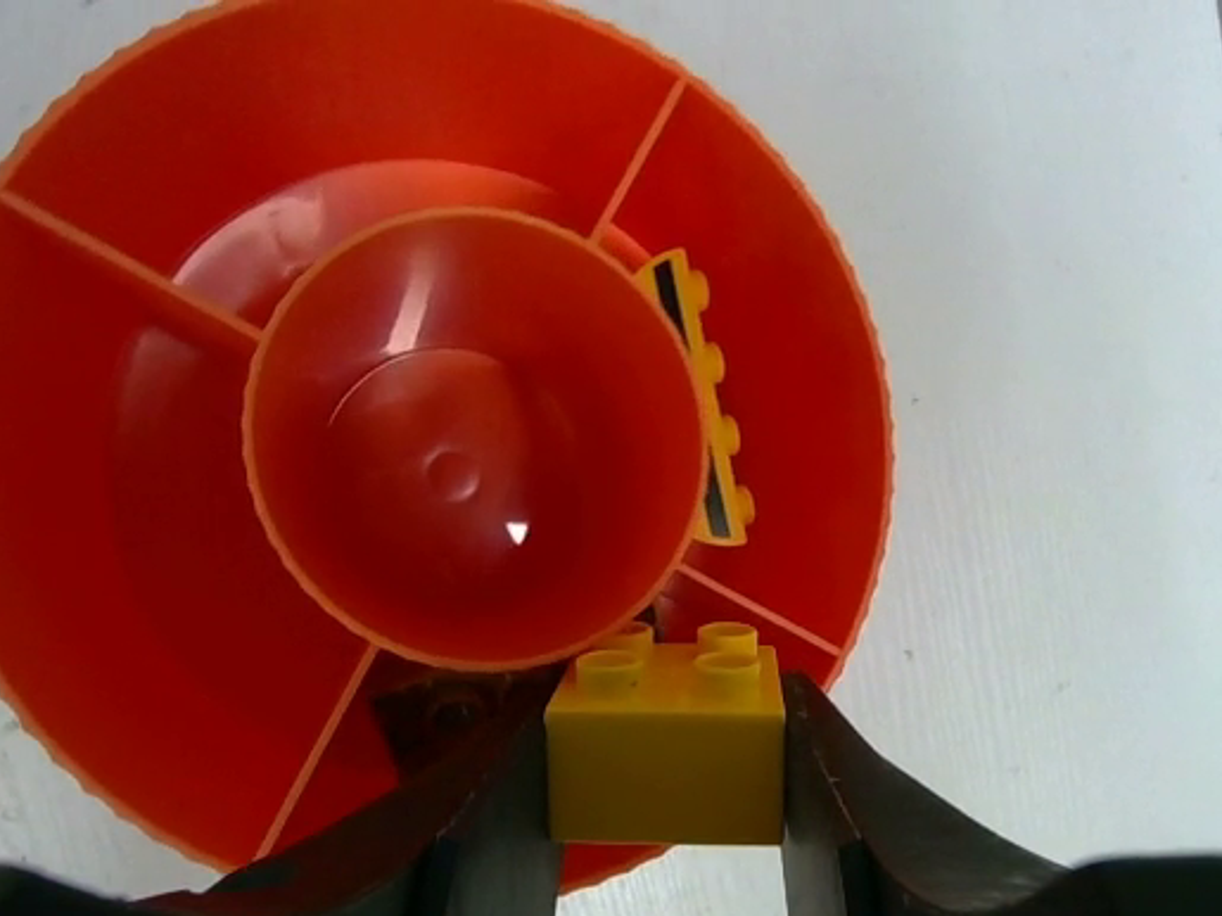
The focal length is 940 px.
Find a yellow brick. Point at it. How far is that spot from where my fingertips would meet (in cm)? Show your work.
Where the fingertips would meet: pixel (674, 697), depth: about 14.9 cm
Yellow brick: pixel (667, 734), depth: about 12.1 cm
Ahead = object depth - fingertip depth = 12.1 - 14.9 = -2.8 cm
Right of the fingertips: about 0.0 cm
Down from the fingertips: about 0.1 cm
Distance = sqrt(ahead^2 + right^2 + down^2) = sqrt((-2.8)^2 + 0.0^2 + 0.1^2) = 2.8 cm
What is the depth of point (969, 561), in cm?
29.1
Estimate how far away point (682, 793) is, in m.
0.12
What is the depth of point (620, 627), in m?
0.14
